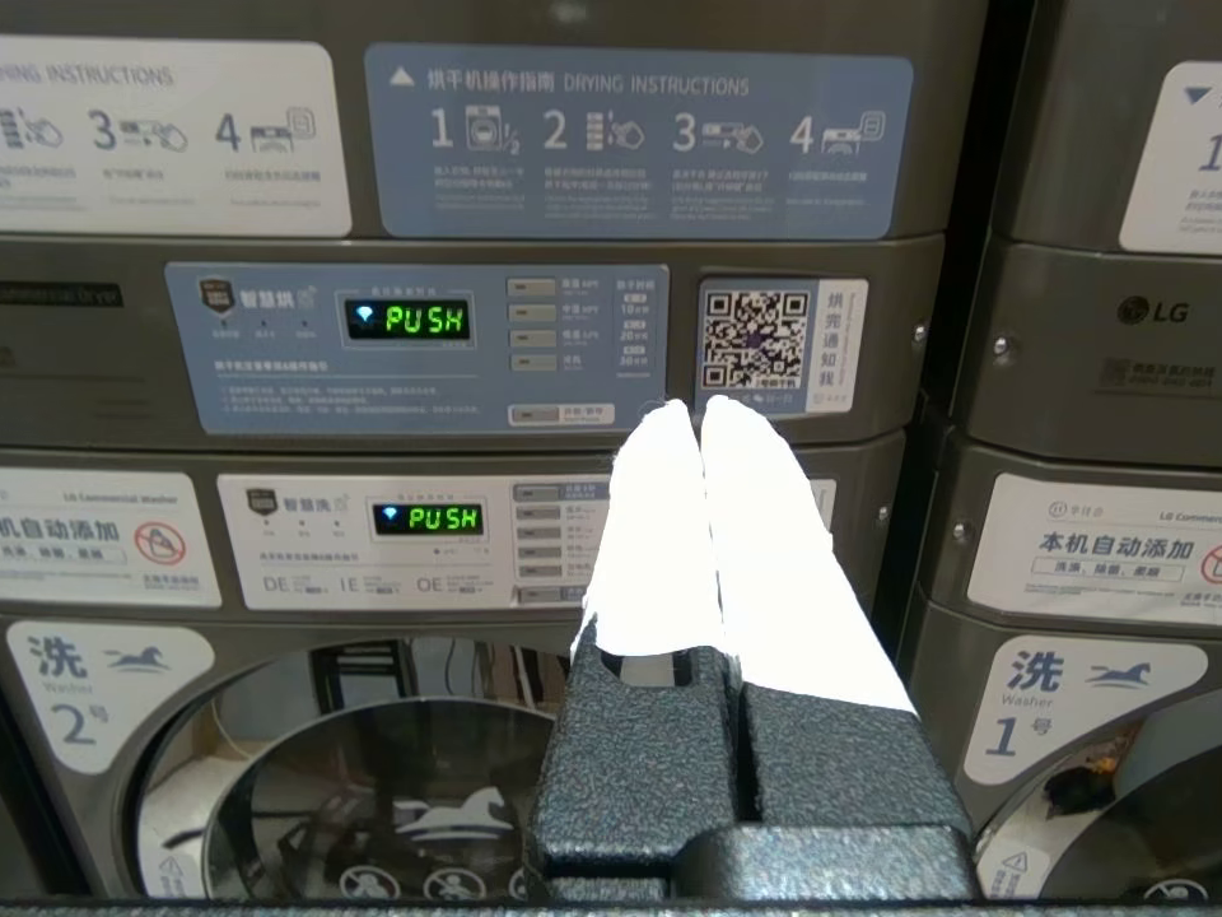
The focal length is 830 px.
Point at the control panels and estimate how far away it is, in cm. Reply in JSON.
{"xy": [423, 339], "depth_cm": 47.9}
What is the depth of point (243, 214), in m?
0.445
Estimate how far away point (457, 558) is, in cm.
55.1
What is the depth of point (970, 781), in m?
0.663
